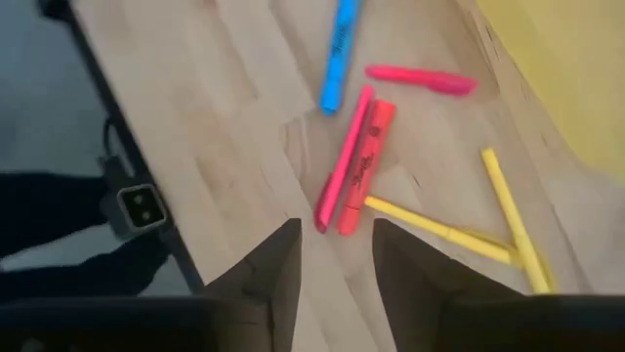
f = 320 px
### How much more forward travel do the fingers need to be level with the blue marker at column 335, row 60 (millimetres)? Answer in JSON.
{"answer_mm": 184}

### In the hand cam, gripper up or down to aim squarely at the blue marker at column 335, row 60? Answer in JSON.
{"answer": "up"}

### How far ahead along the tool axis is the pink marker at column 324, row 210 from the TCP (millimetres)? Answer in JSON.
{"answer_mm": 161}

